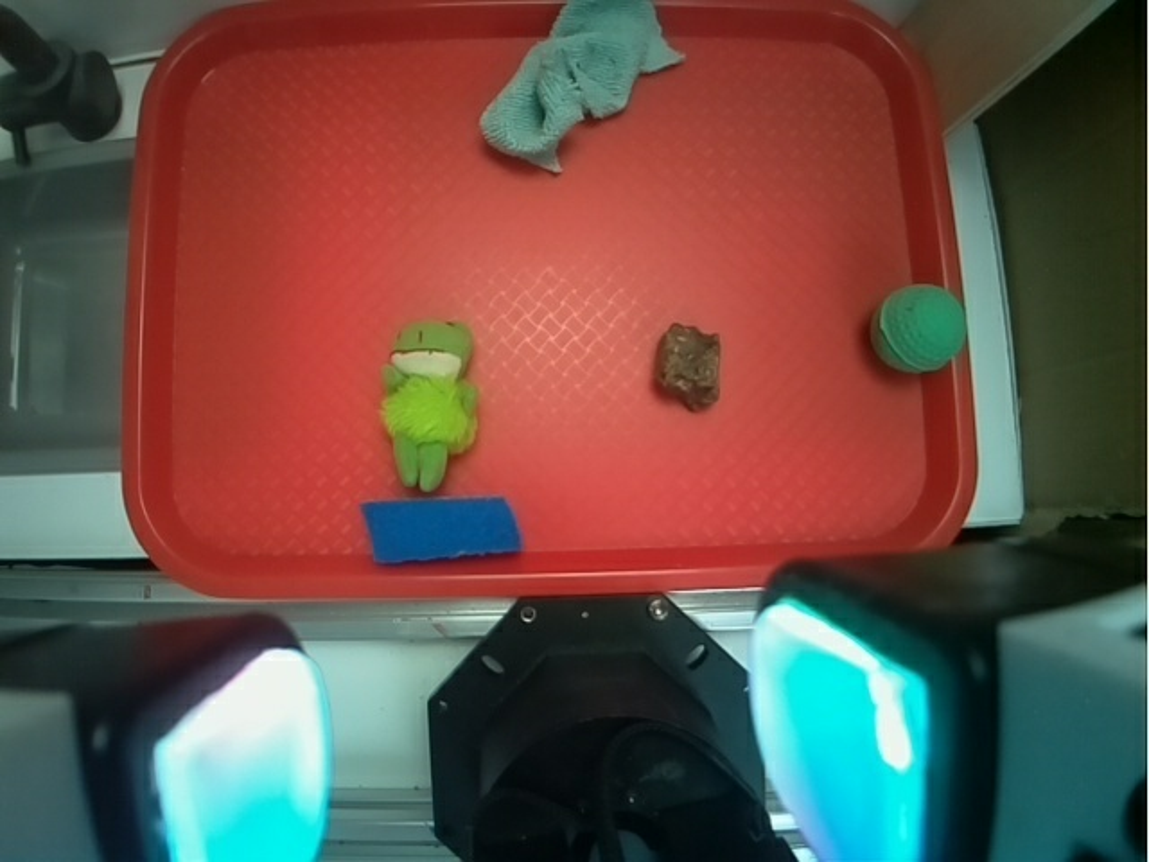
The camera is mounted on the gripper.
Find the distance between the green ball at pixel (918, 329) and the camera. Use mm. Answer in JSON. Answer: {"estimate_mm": 262}
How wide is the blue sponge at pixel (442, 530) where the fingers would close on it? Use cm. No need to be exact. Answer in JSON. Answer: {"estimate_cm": 3}
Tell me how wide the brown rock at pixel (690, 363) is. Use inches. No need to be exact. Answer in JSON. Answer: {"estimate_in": 1}
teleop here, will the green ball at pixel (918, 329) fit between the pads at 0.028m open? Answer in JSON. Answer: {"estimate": false}
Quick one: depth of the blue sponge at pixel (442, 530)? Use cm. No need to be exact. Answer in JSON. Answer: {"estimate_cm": 27}
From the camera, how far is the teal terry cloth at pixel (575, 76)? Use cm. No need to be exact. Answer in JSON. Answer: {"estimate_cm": 29}
